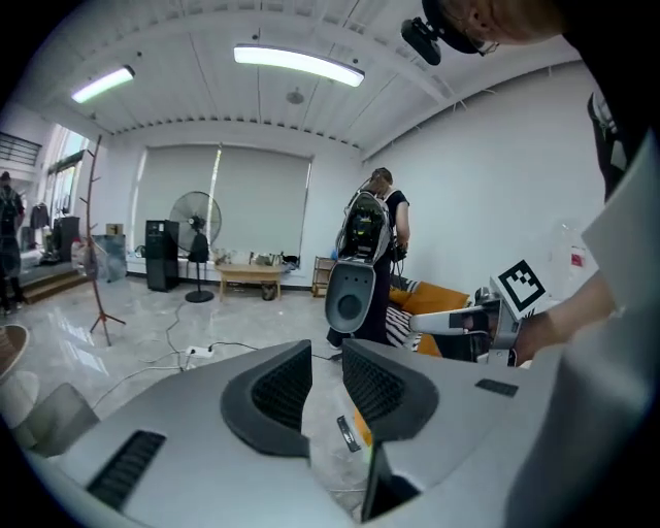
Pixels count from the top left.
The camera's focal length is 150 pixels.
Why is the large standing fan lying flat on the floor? The fan isn't lying flat; it is standing upright on its base.
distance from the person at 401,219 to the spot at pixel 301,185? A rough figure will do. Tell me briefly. Estimated: 2.4 m.
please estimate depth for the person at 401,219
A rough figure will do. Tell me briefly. 1.0 m or so.
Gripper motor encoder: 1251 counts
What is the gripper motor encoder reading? The gripper motor encoder reads 1251 counts.
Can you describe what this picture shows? A wide view past two dark gripper jaws shows a bright white room with a shiny floor, a standing fan, a low wooden table, a coat stand and a person wearing a large backpack-like device.
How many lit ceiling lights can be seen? Two lit ceiling lights can be seen.
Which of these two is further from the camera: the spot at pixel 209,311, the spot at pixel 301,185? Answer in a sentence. The spot at pixel 301,185 is farther.
